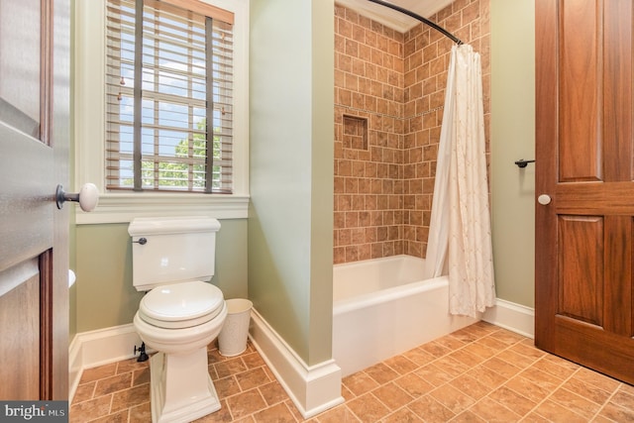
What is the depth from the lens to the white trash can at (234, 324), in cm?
177.4
